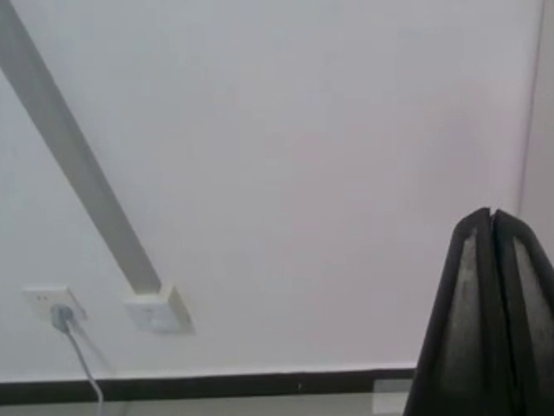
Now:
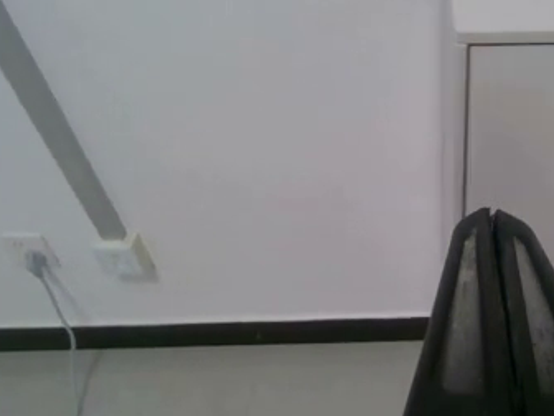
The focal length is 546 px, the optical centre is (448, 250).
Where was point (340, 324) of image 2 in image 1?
[389, 375]
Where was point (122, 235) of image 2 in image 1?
[157, 288]
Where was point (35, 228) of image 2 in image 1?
[61, 281]
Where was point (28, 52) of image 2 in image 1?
[60, 96]
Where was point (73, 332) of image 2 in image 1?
[98, 385]
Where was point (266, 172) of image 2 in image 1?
[319, 222]
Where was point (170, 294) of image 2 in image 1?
[206, 346]
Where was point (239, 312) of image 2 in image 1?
[280, 364]
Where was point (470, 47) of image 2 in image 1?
out of view
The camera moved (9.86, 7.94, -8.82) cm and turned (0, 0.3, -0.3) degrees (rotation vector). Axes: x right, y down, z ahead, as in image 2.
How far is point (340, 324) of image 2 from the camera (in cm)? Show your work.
Same point in image 1: (389, 375)
Lens distortion: small
Corrected for the turn = (389, 375) rotated by (0, -0.3, 0.3) degrees = (385, 375)
Disparity in y = 375 - 324 = 51 px
Pixels from centre = 375 - 250 = 125 px
Depth = (focal length * move down - pixels from centre * move ahead) / disparity = (546 * 7.94 - 125 * (-8.82)) / 51 = (4335.24 - (-1102.5)) / 51 = 5437.74 / 51 = 106.6 cm
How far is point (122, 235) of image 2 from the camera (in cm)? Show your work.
Same point in image 1: (157, 288)
Lens distortion: small
Corrected for the turn = (157, 288) rotated by (0, -0.3, 0.3) degrees = (153, 287)
Disparity in y = 287 - 235 = 52 px
Pixels from centre = 287 - 250 = 37 px
Depth = (focal length * move down - pixels from centre * move ahead) / disparity = (546 * 7.94 - 37 * (-8.82)) / 52 = (4335.24 - (-326.34)) / 52 = 4661.58 / 52 = 89.6 cm
